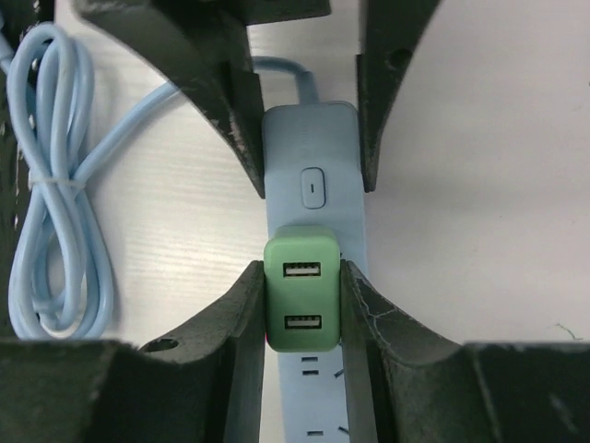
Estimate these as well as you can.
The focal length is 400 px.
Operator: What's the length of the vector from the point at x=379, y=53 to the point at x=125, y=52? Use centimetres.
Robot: 16.8 centimetres
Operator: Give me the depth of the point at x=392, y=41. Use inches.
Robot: 4.6 inches
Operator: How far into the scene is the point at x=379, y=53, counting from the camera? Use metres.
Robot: 0.121 metres
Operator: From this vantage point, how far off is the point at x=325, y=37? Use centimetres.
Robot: 22.1 centimetres
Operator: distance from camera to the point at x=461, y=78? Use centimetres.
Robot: 21.8 centimetres
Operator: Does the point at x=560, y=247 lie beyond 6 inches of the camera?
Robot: Yes
